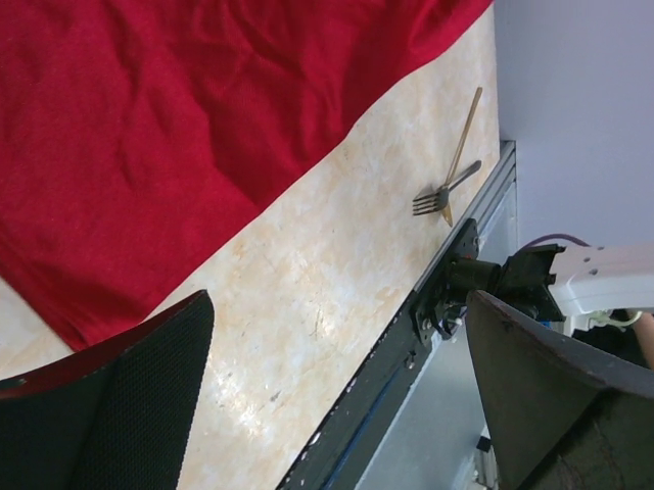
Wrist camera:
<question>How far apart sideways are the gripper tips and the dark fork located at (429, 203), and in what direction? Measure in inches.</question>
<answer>About 4.0in right.</answer>
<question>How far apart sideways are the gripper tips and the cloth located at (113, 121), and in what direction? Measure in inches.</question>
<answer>About 4.3in left.</answer>
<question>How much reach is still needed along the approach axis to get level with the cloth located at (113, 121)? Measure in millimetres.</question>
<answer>The cloth located at (113, 121): 102mm.</answer>
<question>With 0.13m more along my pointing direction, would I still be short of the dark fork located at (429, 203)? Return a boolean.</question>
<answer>true</answer>
